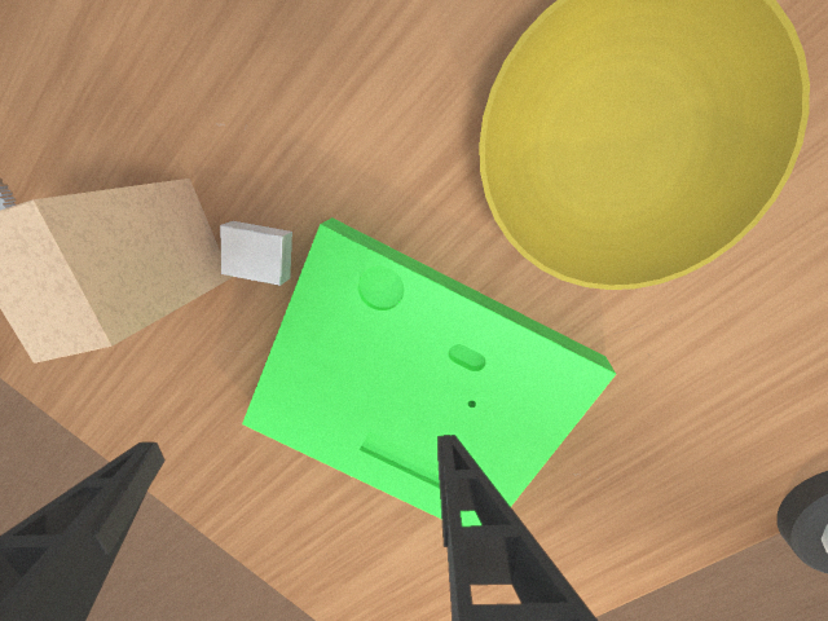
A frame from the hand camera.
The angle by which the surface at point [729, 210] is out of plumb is 36°.
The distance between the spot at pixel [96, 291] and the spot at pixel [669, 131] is 32.4 centimetres.
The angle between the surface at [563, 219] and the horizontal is 33°.
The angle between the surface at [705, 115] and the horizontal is 31°.
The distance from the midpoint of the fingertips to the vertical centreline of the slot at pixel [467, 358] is 8.1 centimetres.
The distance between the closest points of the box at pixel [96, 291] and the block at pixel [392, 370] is 5.3 centimetres.
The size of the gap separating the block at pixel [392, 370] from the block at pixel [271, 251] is 1.2 centimetres.
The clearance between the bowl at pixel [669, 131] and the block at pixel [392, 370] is 4.3 centimetres.
